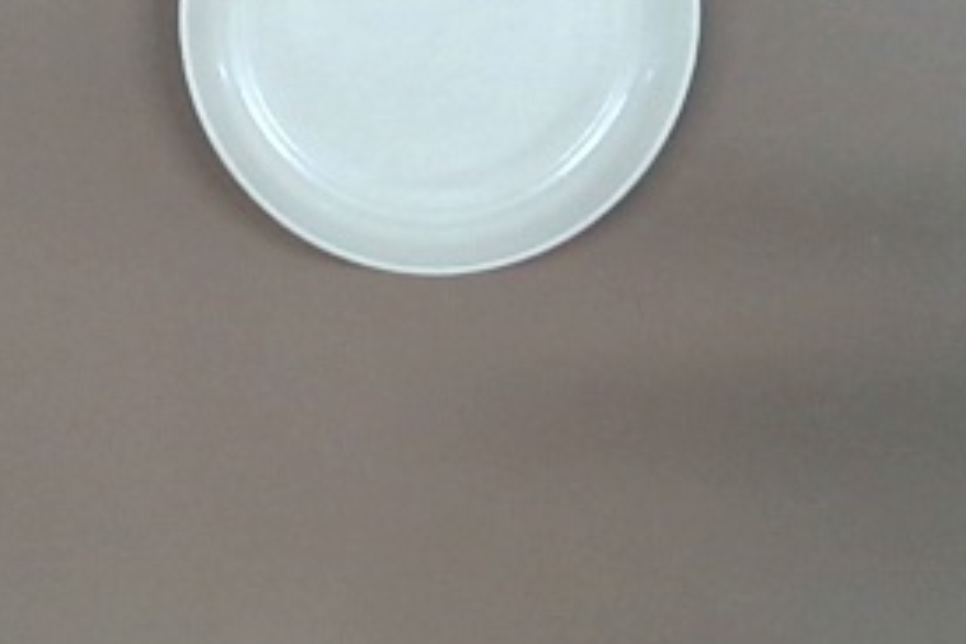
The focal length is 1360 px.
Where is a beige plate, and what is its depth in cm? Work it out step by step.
Position in the image: (435, 12)
Edge pixels: (180, 15), (701, 15)
Size in the image = 701 - 180 = 521 px
Real size: about 20.1 cm
Depth = focal length * real size / size in the image = 1360 * 20.1 / 521 = 52.5 cm
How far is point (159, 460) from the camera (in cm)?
59.6
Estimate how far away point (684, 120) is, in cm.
55.2
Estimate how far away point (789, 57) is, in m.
0.545
